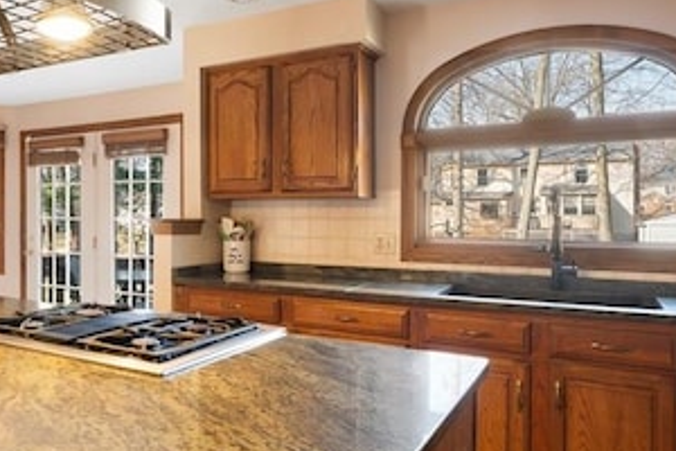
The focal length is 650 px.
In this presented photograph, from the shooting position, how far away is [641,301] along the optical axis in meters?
3.19

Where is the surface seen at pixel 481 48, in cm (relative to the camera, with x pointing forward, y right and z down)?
(359, 67, -88)

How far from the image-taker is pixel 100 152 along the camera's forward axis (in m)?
5.26

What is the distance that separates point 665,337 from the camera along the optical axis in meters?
2.68

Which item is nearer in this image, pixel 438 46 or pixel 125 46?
pixel 125 46

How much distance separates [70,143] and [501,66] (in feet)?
11.6

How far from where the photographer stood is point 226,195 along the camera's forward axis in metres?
3.74

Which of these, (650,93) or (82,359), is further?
(650,93)

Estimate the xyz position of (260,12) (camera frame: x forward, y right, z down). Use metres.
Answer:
(3.65, -0.45, -1.16)

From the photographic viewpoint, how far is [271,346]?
1.66m

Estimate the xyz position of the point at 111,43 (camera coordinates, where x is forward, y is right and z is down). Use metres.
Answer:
(1.46, -0.53, -0.42)

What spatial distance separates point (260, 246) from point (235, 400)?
282 centimetres

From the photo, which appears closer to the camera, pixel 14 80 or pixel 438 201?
pixel 438 201

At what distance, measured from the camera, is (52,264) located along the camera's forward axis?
5412mm

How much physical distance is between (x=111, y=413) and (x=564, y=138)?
291 centimetres

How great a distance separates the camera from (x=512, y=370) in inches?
113

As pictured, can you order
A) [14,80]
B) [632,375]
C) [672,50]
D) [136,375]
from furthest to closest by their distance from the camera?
[14,80] > [672,50] > [632,375] > [136,375]

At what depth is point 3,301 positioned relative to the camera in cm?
225

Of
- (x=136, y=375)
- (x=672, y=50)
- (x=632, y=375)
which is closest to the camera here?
(x=136, y=375)

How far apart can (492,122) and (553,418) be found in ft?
4.96

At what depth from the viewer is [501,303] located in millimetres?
2902

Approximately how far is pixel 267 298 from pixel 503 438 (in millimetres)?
1232

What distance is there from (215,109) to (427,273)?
59.1 inches
